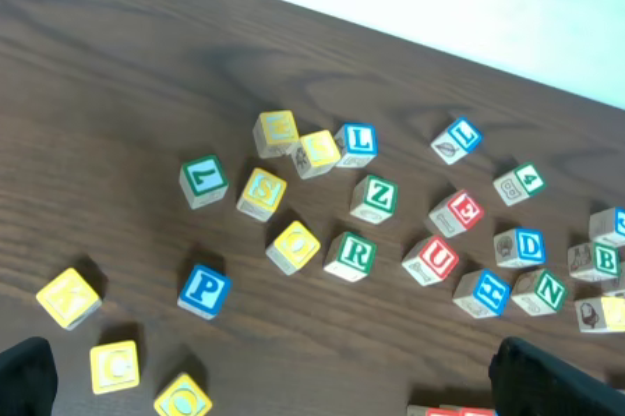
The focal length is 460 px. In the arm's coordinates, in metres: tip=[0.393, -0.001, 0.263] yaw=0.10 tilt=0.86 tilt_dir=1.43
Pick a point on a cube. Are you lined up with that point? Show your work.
Cube: pixel (184, 404)
Going straight down, the gripper lands at: (171, 375)
Offset right in the picture ~ 0.009 m
Offset up in the picture ~ -0.019 m
Picture right, in the arm's axes = (cos(yaw), sin(yaw)) = (cos(0.10), sin(0.10)) = (0.995, 0.100)
Picture up, in the arm's axes = (-sin(yaw), cos(yaw)) = (-0.100, 0.995)
Move = offset right * picture right + offset up * picture up = 0.009 * (0.995, 0.100) + (-0.019) * (-0.100, 0.995) = (0.011, -0.018) m
Goal = tip + move = (0.393, -0.001) + (0.011, -0.018) = (0.404, -0.019) m
Distance to move = sqrt(0.011**2 + (-0.018)**2) = 0.021 m
Lined up (within 0.02 m)? 0.021 >= 0.02, so no
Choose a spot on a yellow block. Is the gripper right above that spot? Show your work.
Yellow block: pixel (113, 358)
Going straight down, the gripper lands at: (171, 375)
Offset right in the picture ~ -0.041 m
Offset up in the picture ~ 0.010 m
Picture right, in the arm's axes = (cos(yaw), sin(yaw)) = (cos(0.10), sin(0.10)) = (0.995, 0.100)
Picture up, in the arm's axes = (-sin(yaw), cos(yaw)) = (-0.100, 0.995)
Move = offset right * picture right + offset up * picture up = -0.041 * (0.995, 0.100) + 0.010 * (-0.100, 0.995) = (-0.042, 0.006) m
Goal = tip + move = (0.393, -0.001) + (-0.042, 0.006) = (0.351, 0.005) m
Distance to move = sqrt((-0.042)**2 + 0.006**2) = 0.042 m
Lined up (within 0.02 m)? 0.042 >= 0.02, so no
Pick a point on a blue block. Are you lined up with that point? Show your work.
Blue block: pixel (205, 289)
Going straight down, the gripper lands at: (171, 375)
Offset right in the picture ~ 0.018 m
Offset up in the picture ~ 0.059 m
Picture right, in the arm's axes = (cos(yaw), sin(yaw)) = (cos(0.10), sin(0.10)) = (0.995, 0.100)
Picture up, in the arm's axes = (-sin(yaw), cos(yaw)) = (-0.100, 0.995)
Move = offset right * picture right + offset up * picture up = 0.018 * (0.995, 0.100) + 0.059 * (-0.100, 0.995) = (0.012, 0.061) m
Goal = tip + move = (0.393, -0.001) + (0.012, 0.061) = (0.405, 0.060) m
Distance to move = sqrt(0.012**2 + 0.061**2) = 0.062 m
Lined up (within 0.02 m)? 0.062 >= 0.02, so no
